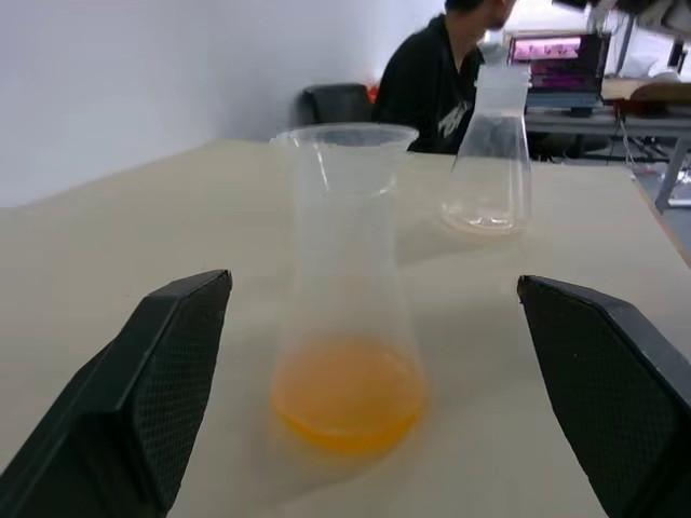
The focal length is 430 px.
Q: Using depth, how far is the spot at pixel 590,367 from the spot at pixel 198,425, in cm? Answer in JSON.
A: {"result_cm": 7.2}
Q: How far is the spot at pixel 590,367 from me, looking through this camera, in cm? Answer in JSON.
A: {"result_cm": 7.3}
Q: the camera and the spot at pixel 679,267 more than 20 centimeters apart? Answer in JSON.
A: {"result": true}
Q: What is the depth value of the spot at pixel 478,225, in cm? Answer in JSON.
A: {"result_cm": 44.2}
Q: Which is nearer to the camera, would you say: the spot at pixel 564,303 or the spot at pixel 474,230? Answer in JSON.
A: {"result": "spot at pixel 564,303"}
